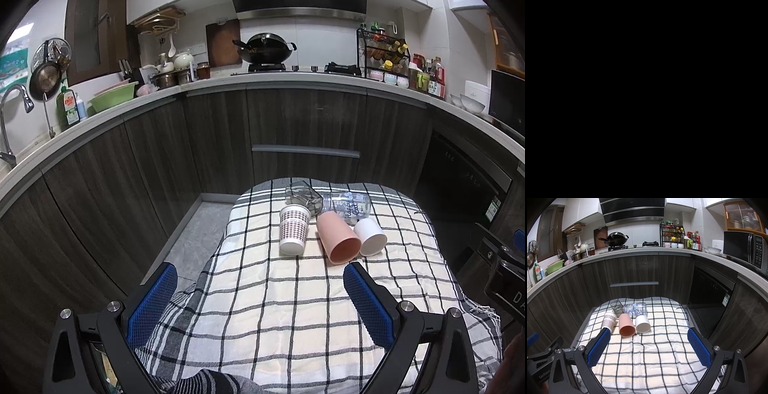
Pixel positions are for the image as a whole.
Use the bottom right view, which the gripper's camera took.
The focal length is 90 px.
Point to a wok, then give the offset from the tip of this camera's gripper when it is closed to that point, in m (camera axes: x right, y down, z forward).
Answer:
[617,238], offset (-0.384, -0.794, 0.756)

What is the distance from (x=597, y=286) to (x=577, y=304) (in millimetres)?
349

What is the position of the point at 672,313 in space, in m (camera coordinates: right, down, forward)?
(0.135, 0.066, 0.519)

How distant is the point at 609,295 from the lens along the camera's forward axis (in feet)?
3.68

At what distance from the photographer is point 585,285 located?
3.365ft

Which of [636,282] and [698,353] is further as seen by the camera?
[636,282]

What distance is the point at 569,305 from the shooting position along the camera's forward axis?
73.7 centimetres

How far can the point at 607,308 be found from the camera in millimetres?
575

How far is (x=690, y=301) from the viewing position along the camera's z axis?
1.07 m

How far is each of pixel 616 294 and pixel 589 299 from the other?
0.45 m

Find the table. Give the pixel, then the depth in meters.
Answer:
(683, 309), 0.544 meters

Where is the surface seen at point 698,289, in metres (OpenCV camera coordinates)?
(0.511, -0.132, 0.852)

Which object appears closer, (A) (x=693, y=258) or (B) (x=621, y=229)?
(A) (x=693, y=258)

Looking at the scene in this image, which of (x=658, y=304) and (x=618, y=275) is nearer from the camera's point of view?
(x=658, y=304)

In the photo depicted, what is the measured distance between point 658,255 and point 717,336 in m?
0.92

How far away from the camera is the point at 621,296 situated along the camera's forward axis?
1.14 meters

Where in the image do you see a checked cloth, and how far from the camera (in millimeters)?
(647,356), 315 millimeters

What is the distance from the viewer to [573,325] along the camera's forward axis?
0.77 meters

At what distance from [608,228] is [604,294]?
43.30 inches

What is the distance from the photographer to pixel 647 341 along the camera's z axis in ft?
1.24
